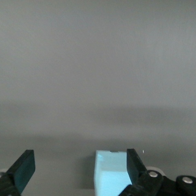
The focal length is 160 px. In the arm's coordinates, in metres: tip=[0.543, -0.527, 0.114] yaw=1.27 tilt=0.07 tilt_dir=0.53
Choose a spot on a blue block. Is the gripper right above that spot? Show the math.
Blue block: at (111, 170)
Going straight down, the gripper lands at: (81, 128)
Offset right in the image ~ 0.045 m
Offset up in the image ~ -0.058 m
Image right, in the arm's axes = (cos(yaw), sin(yaw)) = (cos(1.27), sin(1.27)) = (0.296, 0.955)
Image up, in the arm's axes = (-sin(yaw), cos(yaw)) = (-0.955, 0.296)
Move = offset right * image right + offset up * image up = 0.045 * (0.296, 0.955) + (-0.058) * (-0.955, 0.296) = (0.069, 0.026) m
Target = tip + move = (0.543, -0.527) + (0.069, 0.026) = (0.612, -0.501) m
Distance to move = sqrt(0.069**2 + 0.026**2) = 0.074 m
Lined up (within 0.02 m)? 0.074 >= 0.02, so no
